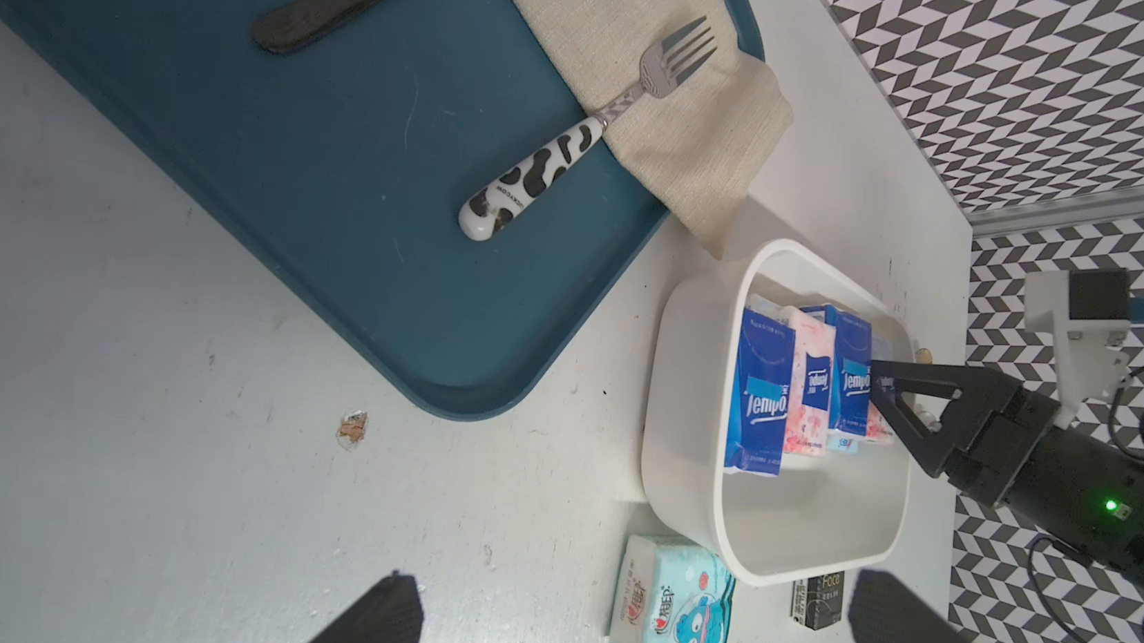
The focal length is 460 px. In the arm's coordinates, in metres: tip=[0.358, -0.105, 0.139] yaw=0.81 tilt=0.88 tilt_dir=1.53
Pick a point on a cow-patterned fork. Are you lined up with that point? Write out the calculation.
Cow-patterned fork: pixel (557, 165)
Going straight down, the gripper lands at: (400, 467)
Offset right in the picture ~ 0.057 m
Offset up in the picture ~ 0.122 m
Picture right, in the arm's axes = (cos(yaw), sin(yaw)) = (cos(0.81), sin(0.81)) = (0.689, 0.724)
Picture up, in the arm's axes = (-sin(yaw), cos(yaw)) = (-0.724, 0.689)
Move = offset right * picture right + offset up * picture up = 0.057 * (0.689, 0.724) + 0.122 * (-0.724, 0.689) = (-0.049, 0.125) m
New position = tip + move = (0.358, -0.105) + (-0.049, 0.125) = (0.309, 0.020) m
Length of the move = sqrt((-0.049)**2 + 0.125**2) = 0.134 m
Lined up (within 0.02 m)? 0.134 >= 0.02, so no
